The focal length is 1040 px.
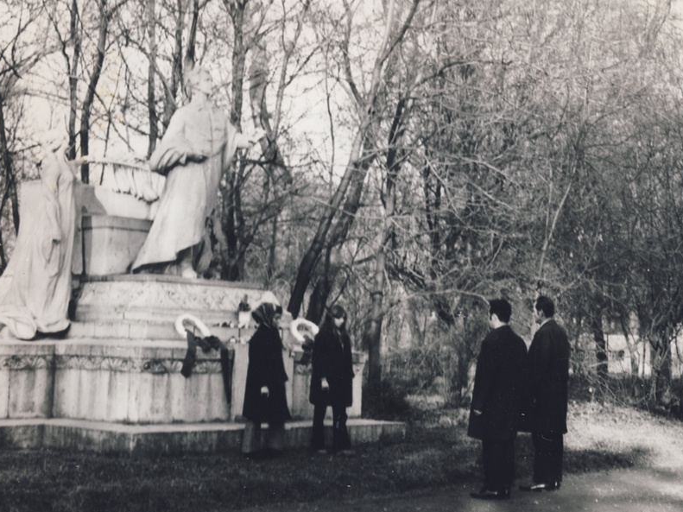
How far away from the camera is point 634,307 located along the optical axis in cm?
2076

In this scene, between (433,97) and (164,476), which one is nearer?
(164,476)

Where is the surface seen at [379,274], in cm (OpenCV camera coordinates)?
(73, 37, 2003)

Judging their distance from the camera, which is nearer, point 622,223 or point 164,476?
point 164,476

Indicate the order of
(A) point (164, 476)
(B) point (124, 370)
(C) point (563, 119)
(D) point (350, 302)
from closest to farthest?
(A) point (164, 476) → (B) point (124, 370) → (C) point (563, 119) → (D) point (350, 302)

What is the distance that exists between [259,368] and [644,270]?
11186 mm

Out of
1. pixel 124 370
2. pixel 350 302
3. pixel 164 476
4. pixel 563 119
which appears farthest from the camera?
pixel 350 302

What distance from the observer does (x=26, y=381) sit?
12.4 meters

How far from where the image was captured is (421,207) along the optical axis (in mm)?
20729

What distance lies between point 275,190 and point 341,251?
476cm

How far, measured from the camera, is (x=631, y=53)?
2047 cm

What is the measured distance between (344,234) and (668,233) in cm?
626

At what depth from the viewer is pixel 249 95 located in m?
21.7

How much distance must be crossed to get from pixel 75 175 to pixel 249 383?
418 cm

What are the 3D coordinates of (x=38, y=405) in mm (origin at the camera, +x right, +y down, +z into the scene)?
(-3643, 1796, 12489)

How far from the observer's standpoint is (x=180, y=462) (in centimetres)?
1087

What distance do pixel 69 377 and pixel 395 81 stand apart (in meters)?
10.2

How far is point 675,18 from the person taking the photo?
21446mm

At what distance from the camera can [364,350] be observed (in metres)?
27.9

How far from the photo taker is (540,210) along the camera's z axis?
63.6ft

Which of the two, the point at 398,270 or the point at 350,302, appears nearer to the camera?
the point at 398,270

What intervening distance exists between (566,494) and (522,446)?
3.78m

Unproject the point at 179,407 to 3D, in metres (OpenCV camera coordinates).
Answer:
(-1.89, 1.75, 12.06)
